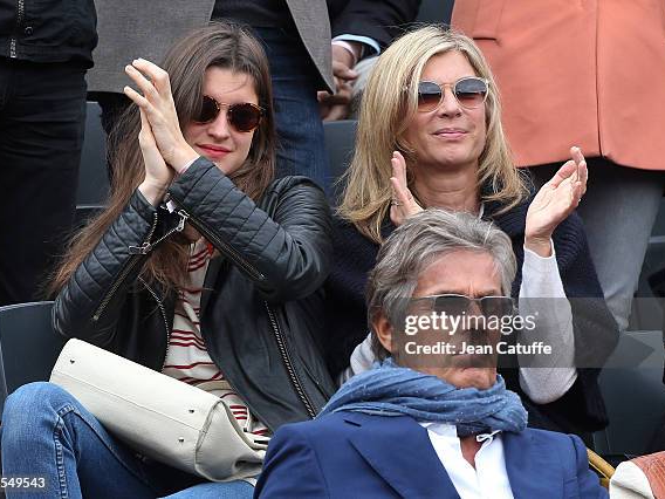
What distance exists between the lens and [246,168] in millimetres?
7988

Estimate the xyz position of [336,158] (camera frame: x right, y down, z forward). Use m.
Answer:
(0.01, -0.29, 10.03)

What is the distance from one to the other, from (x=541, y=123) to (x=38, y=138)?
1505 mm

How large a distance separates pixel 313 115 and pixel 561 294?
200 cm

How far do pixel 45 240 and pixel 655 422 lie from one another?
6.00ft

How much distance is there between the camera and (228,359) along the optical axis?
23.7ft

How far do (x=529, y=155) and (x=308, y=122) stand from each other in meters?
0.65

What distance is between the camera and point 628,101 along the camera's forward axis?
907cm

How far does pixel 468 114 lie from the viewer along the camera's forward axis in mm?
8048

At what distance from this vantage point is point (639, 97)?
29.9 feet

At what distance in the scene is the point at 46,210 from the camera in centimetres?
873

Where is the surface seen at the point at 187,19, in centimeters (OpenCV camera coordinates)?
(-42, -66, 894)

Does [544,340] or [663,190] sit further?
[663,190]

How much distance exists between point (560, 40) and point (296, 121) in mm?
820

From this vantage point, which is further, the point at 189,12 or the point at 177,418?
the point at 189,12

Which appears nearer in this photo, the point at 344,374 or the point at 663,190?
the point at 344,374

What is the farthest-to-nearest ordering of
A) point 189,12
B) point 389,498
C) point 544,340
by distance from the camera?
1. point 189,12
2. point 544,340
3. point 389,498

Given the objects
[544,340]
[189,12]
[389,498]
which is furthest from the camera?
[189,12]

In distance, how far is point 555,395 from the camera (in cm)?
740

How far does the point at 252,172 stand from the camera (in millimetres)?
7988

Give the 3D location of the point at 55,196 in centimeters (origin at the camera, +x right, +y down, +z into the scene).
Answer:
(-78, -15, 874)

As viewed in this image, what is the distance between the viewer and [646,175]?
30.0 feet

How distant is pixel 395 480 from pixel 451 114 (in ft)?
8.14
